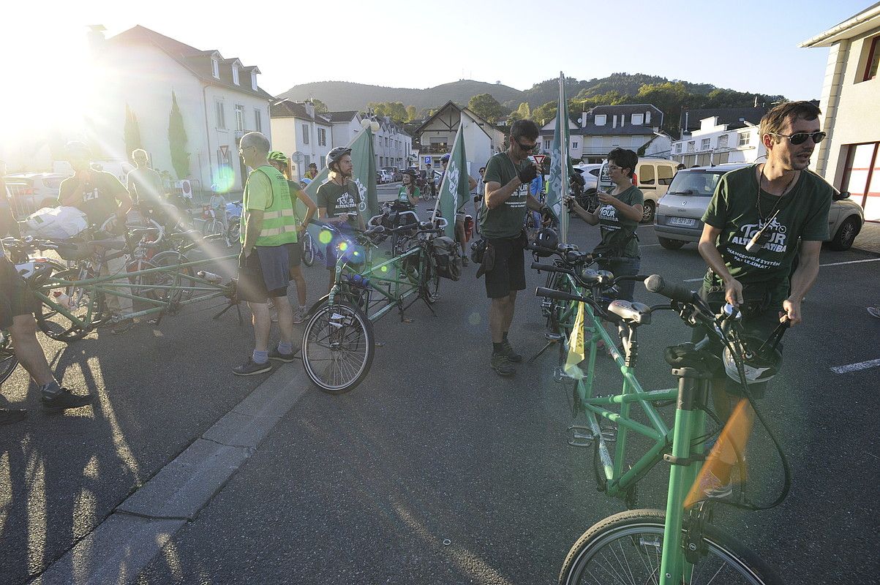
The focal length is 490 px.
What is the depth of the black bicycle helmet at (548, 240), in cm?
491.0
